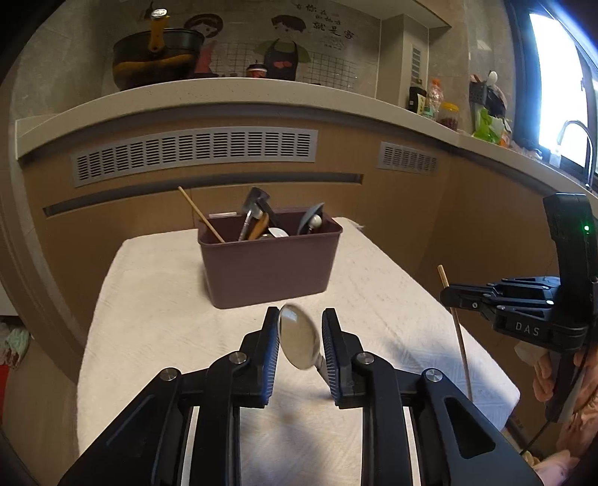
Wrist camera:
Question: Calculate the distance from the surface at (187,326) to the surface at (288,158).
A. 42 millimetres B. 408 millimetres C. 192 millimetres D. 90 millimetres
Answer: B.

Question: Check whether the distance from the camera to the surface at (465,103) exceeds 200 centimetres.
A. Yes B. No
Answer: B.

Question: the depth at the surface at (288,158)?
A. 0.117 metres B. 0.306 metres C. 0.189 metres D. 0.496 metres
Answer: D.

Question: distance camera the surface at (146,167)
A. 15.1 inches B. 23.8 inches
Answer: A.

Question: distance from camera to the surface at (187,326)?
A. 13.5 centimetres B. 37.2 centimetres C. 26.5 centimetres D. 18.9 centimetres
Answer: C.

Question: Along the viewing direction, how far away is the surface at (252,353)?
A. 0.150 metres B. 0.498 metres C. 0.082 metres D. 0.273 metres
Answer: C.

